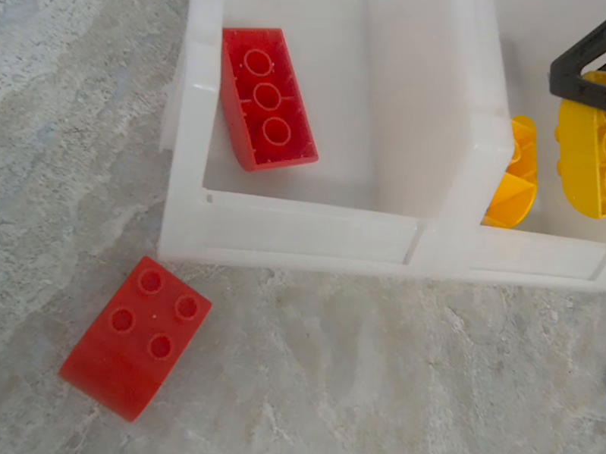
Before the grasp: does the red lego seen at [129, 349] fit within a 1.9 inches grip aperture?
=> Yes
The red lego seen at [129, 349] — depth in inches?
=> The camera is 7 inches from the red lego seen at [129, 349].
